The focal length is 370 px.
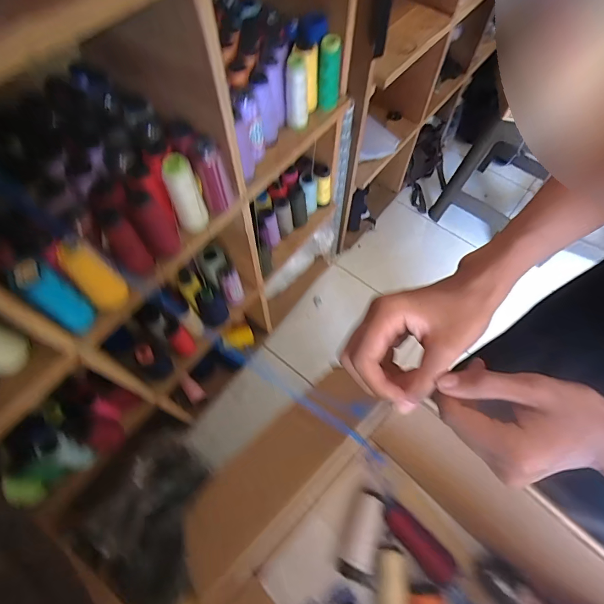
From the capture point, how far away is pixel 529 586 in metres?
0.489

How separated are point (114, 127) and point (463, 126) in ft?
4.829

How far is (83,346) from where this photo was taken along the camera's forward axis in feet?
1.623

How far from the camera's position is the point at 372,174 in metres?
1.089

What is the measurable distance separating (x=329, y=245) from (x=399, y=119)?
476 millimetres

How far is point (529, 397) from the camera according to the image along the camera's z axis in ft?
0.763

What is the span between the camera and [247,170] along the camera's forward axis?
61.2 centimetres

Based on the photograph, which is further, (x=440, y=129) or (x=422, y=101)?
(x=440, y=129)

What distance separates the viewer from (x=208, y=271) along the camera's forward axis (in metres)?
0.785

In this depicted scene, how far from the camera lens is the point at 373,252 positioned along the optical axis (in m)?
1.378

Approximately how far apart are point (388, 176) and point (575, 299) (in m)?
0.994

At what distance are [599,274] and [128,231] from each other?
1.977 ft

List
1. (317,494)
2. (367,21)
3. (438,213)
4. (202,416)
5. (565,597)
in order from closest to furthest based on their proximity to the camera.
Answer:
(317,494) < (565,597) < (367,21) < (202,416) < (438,213)

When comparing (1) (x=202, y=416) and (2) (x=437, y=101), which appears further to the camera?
(2) (x=437, y=101)

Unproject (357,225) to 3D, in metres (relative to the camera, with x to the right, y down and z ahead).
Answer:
(0.198, -0.274, 1.315)

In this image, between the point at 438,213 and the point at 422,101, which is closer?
the point at 422,101

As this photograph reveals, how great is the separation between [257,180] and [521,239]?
0.468 meters

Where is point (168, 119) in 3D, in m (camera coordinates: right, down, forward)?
(-0.191, -0.261, 0.524)

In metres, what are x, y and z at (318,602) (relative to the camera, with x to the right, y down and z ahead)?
(0.023, 0.416, 0.507)

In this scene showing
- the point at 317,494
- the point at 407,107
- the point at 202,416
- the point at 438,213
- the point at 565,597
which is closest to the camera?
the point at 317,494

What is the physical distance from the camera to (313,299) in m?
1.254

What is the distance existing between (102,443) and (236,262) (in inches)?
17.18

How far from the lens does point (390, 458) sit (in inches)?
23.71
